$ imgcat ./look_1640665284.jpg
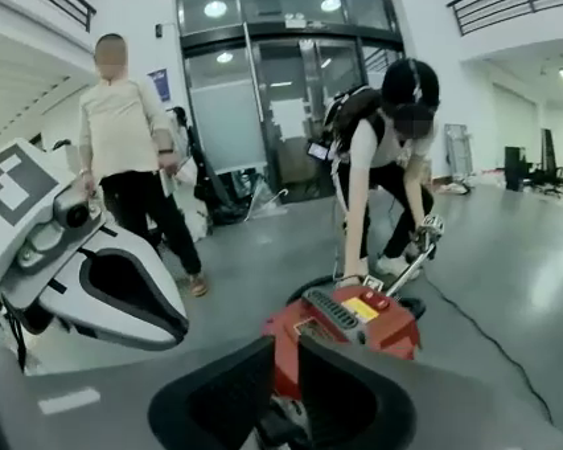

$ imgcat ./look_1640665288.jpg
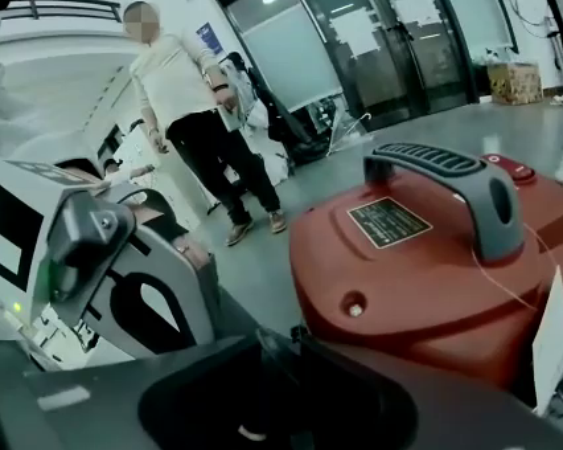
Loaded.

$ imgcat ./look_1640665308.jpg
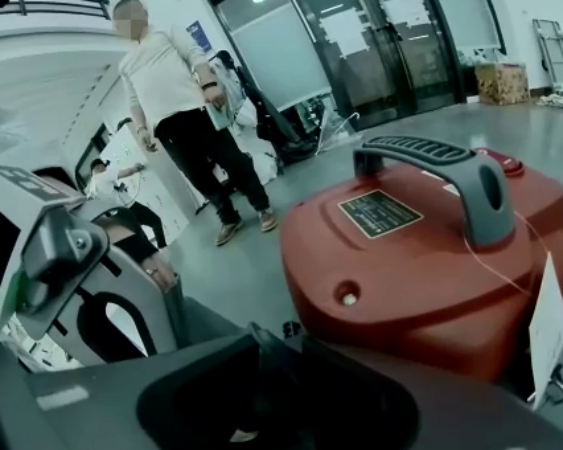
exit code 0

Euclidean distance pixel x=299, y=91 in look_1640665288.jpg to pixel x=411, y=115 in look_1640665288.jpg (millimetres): 1529
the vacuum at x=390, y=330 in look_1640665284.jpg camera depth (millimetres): 263
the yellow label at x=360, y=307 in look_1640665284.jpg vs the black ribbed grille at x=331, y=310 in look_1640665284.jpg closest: black ribbed grille
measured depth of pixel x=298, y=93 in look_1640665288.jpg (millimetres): 2468
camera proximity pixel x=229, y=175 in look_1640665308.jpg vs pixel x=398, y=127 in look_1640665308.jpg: pixel x=229, y=175 in look_1640665308.jpg
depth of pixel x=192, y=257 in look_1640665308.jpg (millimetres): 1458
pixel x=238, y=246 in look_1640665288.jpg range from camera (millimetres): 1319
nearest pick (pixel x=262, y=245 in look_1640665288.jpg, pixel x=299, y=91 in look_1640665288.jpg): pixel x=262, y=245 in look_1640665288.jpg
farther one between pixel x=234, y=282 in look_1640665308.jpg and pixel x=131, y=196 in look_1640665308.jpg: pixel x=131, y=196 in look_1640665308.jpg
